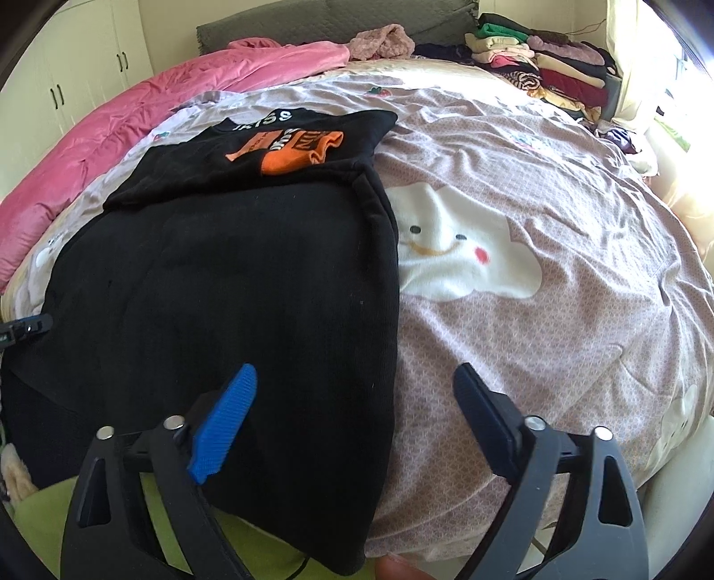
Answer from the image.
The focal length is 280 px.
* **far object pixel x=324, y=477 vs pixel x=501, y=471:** pixel x=324, y=477
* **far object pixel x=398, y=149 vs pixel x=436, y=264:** pixel x=398, y=149
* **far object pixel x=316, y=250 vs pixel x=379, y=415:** pixel x=316, y=250
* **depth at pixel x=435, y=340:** 5.2 inches
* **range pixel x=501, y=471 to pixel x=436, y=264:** 4.7 inches
